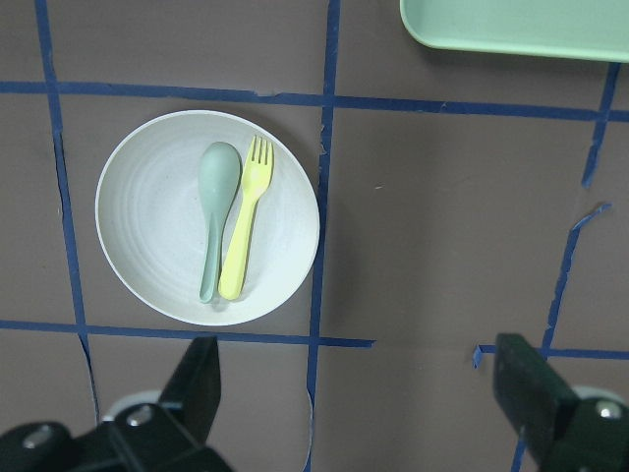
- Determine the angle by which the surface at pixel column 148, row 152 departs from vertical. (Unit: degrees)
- 55°
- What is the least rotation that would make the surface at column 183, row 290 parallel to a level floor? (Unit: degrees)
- 25°
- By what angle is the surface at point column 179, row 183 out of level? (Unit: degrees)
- 6°
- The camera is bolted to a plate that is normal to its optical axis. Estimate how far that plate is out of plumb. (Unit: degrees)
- 71°
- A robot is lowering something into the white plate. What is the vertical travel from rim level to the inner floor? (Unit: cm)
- 2.6 cm
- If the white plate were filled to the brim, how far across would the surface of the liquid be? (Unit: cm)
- 18.4 cm
